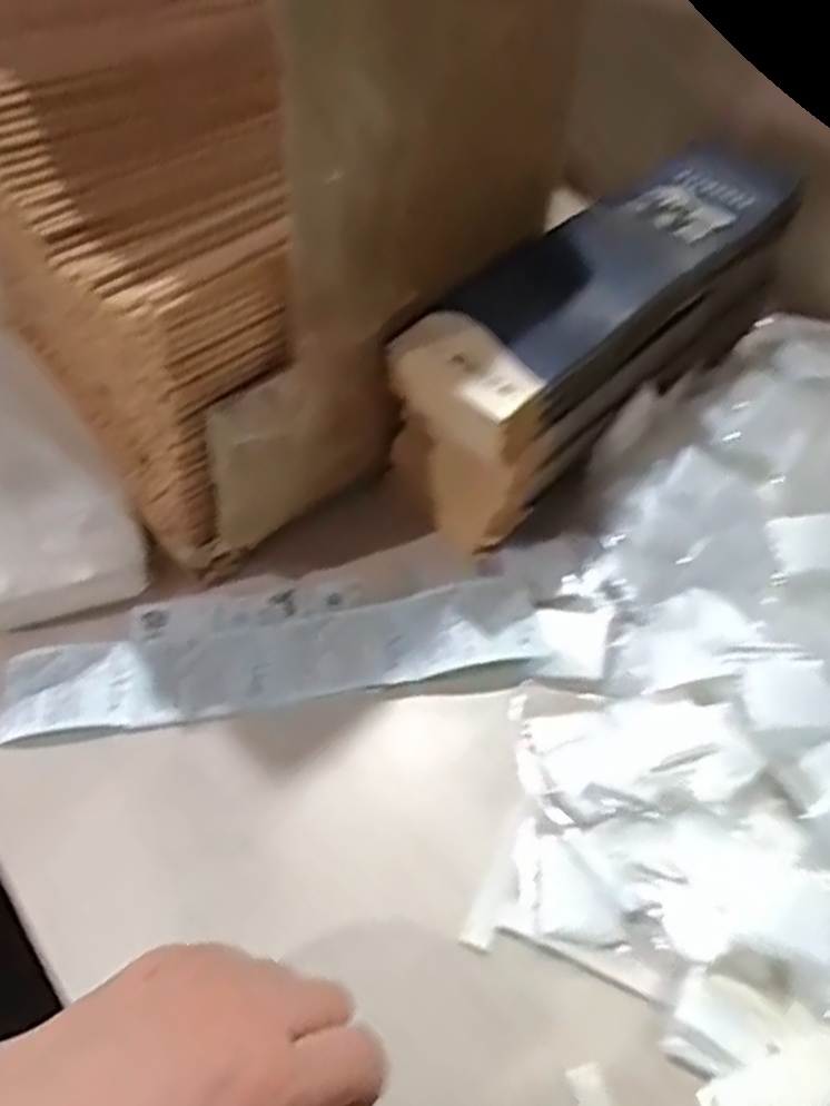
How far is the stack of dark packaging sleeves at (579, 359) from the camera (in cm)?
50.1
